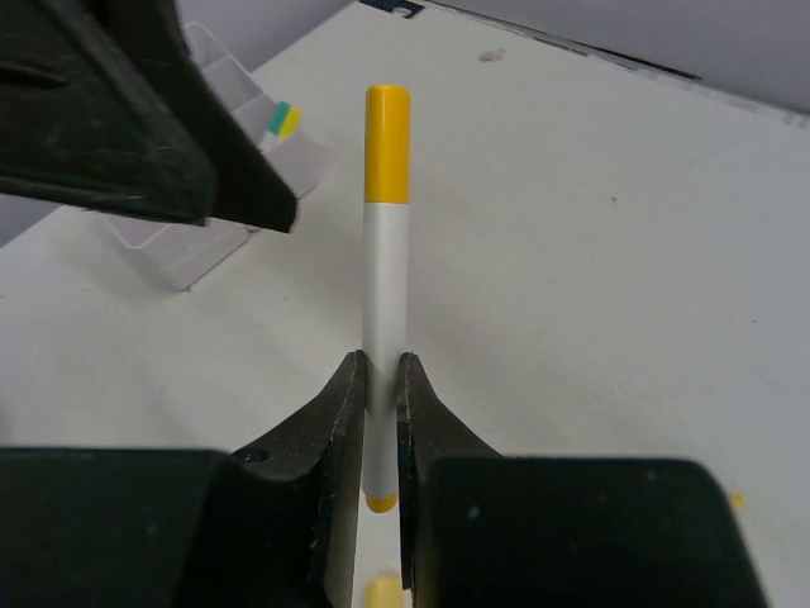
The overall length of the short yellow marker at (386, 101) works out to 12.2 cm.
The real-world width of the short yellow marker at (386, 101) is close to 1.2 cm.
